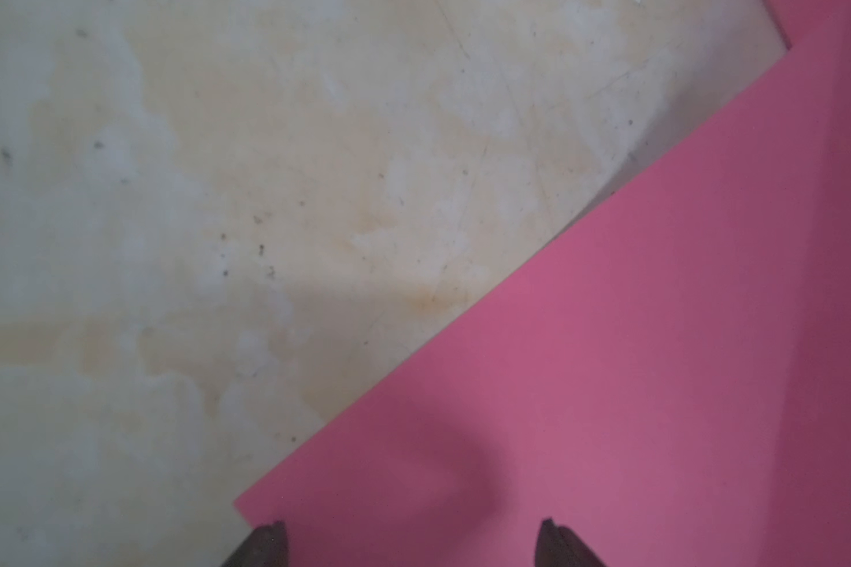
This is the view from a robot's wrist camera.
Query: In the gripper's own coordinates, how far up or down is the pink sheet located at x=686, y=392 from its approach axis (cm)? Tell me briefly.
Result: Approximately 1.7 centimeters up.
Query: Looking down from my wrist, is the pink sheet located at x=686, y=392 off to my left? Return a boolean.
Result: false
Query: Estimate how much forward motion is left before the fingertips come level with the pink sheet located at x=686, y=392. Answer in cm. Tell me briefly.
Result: 2.9 centimeters ahead.
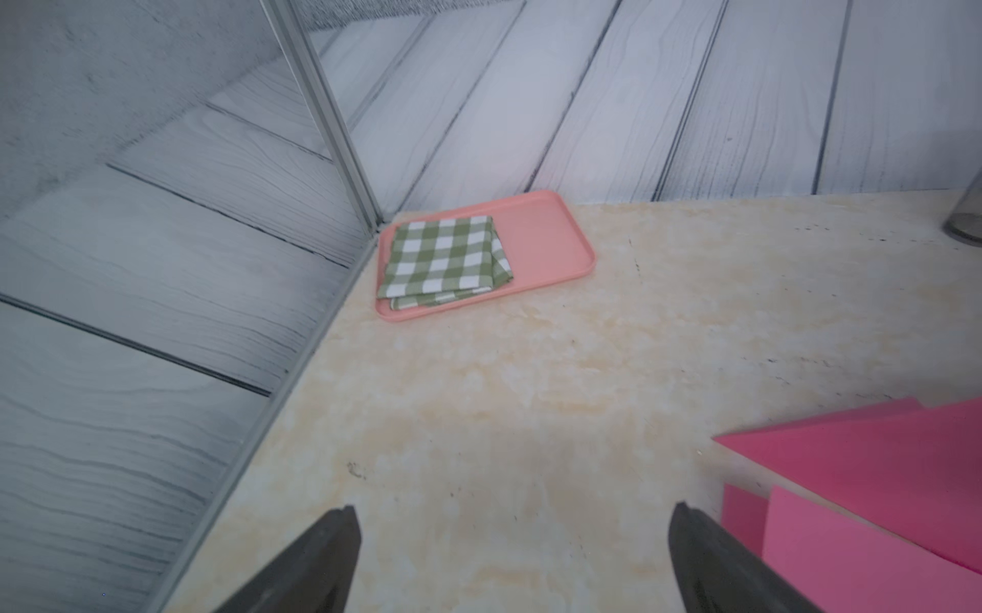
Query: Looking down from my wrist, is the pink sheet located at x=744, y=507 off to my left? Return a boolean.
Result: false
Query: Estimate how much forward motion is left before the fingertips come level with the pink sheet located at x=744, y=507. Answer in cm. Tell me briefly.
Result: 10.8 centimeters ahead.
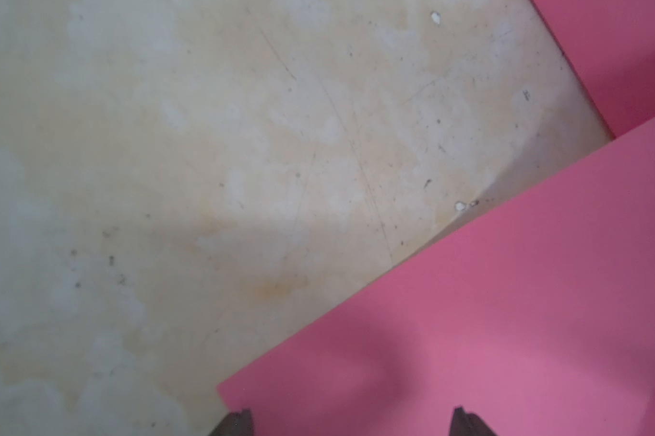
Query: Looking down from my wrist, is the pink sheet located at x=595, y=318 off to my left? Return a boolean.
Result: false
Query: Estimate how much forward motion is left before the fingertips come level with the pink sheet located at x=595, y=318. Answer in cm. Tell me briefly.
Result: 3.3 centimeters ahead.
